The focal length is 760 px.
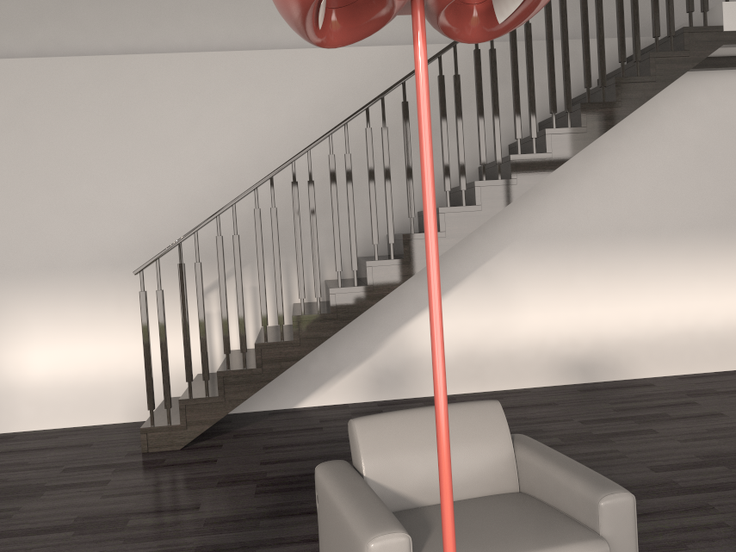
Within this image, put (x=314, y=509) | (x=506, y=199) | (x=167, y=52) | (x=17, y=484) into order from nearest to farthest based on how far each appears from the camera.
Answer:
(x=314, y=509)
(x=17, y=484)
(x=506, y=199)
(x=167, y=52)

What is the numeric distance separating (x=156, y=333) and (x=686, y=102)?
4.99 metres

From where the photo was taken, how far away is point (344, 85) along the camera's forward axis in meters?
6.37

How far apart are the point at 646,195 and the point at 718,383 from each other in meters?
1.71

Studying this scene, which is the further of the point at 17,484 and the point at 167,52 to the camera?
the point at 167,52

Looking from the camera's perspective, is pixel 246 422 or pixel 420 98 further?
pixel 246 422

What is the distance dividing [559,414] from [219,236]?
2812mm

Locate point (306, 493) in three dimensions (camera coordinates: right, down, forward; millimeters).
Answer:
(-348, 1222, 4341)

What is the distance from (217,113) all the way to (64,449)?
2853mm

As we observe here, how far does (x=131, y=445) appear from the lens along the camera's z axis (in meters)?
5.62

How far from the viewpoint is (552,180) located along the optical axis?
657 centimetres

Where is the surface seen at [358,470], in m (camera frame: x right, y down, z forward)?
(-0.04, 0.75, 2.98)

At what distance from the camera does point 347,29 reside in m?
1.00

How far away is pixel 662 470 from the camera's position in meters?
4.30

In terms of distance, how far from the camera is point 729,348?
6796mm

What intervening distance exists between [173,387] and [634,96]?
431 centimetres

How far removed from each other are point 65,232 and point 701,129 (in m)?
5.50

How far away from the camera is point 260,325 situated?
21.0 feet

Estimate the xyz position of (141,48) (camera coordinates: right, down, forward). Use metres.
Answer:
(-2.13, -2.14, 7.18)

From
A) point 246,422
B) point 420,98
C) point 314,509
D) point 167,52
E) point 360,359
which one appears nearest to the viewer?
point 420,98

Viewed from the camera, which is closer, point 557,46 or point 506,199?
point 506,199

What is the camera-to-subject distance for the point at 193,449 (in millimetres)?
5420

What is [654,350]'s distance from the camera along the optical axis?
22.1ft
